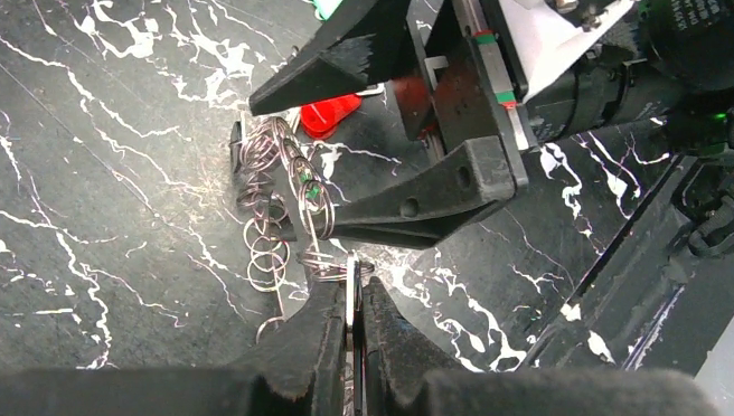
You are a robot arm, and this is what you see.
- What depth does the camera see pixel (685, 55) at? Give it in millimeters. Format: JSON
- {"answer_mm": 181}
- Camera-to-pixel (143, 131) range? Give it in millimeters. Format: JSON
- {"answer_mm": 276}
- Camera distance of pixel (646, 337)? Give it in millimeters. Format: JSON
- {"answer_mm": 362}
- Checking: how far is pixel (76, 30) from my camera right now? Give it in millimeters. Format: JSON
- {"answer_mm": 271}
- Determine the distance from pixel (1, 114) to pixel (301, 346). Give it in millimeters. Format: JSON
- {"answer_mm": 262}
